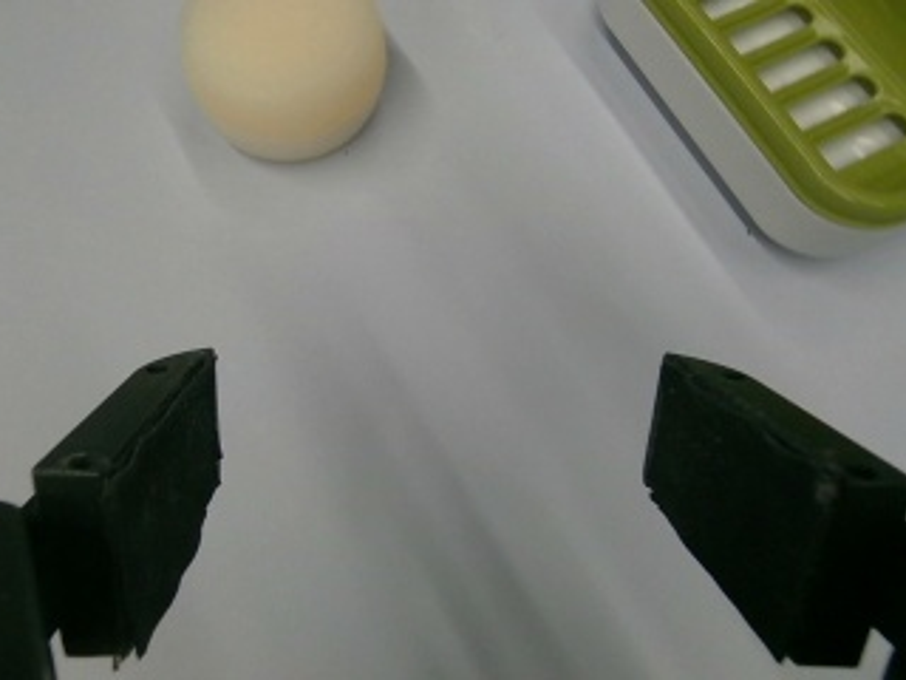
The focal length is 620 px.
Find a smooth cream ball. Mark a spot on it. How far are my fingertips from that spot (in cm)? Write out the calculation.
Where the fingertips would meet: pixel (421, 375), depth: about 11.2 cm
Smooth cream ball: pixel (284, 58), depth: about 18.1 cm
Forward = object depth - fingertip depth = 18.1 - 11.2 = 6.9 cm
Right of the fingertips: about -3.5 cm
Down from the fingertips: about -8.9 cm
Distance = sqrt(forward^2 + right^2 + down^2) = sqrt(6.9^2 + (-3.5)^2 + (-8.9)^2) = 11.8 cm
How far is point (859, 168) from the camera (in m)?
0.197
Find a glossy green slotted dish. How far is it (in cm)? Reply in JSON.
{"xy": [887, 49], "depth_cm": 21.0}
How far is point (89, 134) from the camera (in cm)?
22.0
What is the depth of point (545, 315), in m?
0.194
